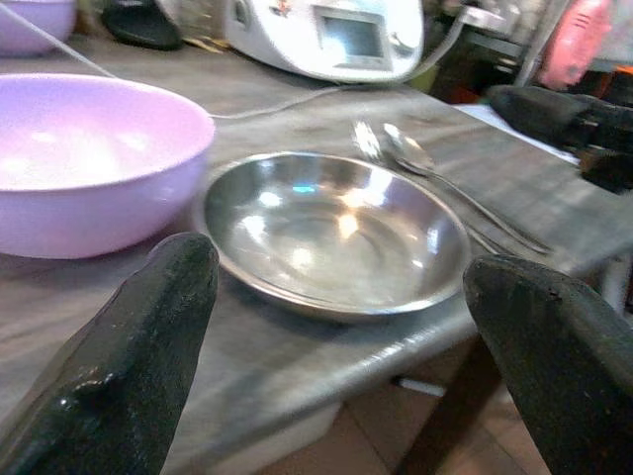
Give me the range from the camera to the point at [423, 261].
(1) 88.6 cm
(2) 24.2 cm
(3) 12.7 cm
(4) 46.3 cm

(2)

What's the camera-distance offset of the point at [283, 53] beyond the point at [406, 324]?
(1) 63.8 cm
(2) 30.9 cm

(2)

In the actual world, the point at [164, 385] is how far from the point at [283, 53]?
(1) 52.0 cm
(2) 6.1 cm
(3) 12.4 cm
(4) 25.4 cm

(1)

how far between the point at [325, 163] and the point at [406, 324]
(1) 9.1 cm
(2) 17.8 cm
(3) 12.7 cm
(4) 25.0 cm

(3)

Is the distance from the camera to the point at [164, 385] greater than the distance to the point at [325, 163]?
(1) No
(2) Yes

(1)

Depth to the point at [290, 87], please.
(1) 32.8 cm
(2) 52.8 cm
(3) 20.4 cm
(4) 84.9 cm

(2)

